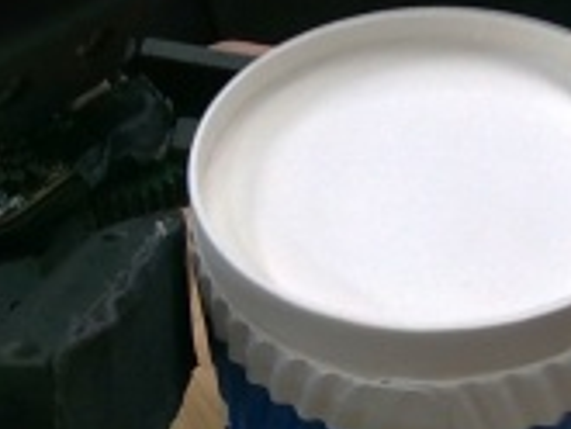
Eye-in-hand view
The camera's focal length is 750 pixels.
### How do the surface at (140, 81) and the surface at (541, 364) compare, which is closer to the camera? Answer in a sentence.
In this photo, of the surface at (140, 81) and the surface at (541, 364), the one closer to the camera is the surface at (541, 364).

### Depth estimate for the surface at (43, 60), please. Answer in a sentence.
Relative to the camera, the surface at (43, 60) sits at a depth of 13.8 cm.

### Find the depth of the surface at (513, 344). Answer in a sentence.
The surface at (513, 344) has a depth from the camera of 7.5 cm.

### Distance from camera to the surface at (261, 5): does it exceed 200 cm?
No.

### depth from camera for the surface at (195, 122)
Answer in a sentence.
In this image, the depth of the surface at (195, 122) is roughly 17.4 cm.

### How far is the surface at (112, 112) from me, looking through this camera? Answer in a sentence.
The surface at (112, 112) has a depth from the camera of 16.7 cm.

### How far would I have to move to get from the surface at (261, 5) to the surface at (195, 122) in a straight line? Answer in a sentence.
The distance separating the surface at (261, 5) and the surface at (195, 122) is roughly 108.8 cm.

